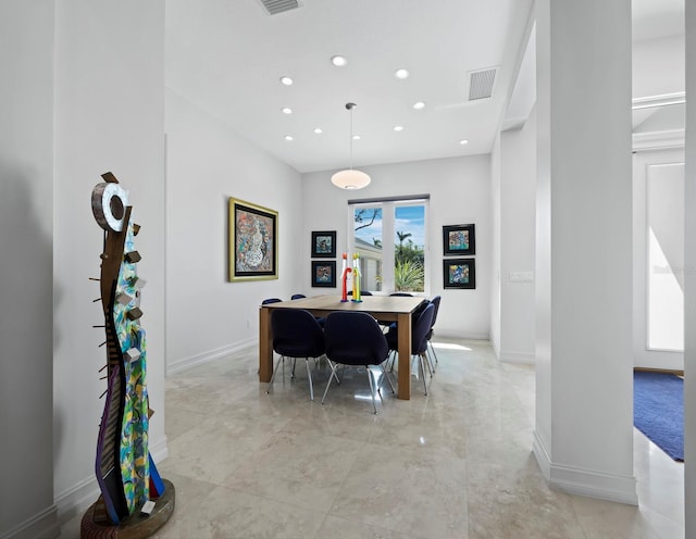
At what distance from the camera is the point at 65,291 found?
142 centimetres

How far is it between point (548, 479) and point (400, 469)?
746mm

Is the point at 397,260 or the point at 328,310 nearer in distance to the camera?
the point at 328,310

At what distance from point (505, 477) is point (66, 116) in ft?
9.10

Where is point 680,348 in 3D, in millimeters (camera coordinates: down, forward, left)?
(851, 3441, -3585)

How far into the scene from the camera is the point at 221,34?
2496mm

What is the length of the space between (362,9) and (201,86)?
184 cm

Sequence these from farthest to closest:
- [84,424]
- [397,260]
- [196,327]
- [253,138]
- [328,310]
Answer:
[397,260] > [253,138] > [196,327] > [328,310] > [84,424]

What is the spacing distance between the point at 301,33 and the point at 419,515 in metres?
3.21

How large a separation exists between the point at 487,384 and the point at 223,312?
3.16m

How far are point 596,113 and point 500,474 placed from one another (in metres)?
1.92

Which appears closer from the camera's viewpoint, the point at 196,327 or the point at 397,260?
the point at 196,327

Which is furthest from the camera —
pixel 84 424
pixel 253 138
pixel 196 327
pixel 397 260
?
pixel 397 260

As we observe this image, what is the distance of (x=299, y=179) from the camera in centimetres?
607

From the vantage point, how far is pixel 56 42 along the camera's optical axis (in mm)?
1392

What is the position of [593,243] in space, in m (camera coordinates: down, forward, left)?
(-0.13, 1.57, -1.20)

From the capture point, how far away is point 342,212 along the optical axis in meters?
5.90

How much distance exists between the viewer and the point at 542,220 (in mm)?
1800

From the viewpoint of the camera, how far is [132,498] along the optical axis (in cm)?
131

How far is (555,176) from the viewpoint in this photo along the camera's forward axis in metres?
1.61

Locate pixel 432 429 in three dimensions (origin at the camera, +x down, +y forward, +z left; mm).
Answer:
(1111, 2209, -584)

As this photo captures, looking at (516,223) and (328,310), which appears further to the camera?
(516,223)

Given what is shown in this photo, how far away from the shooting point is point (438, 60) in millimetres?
2822
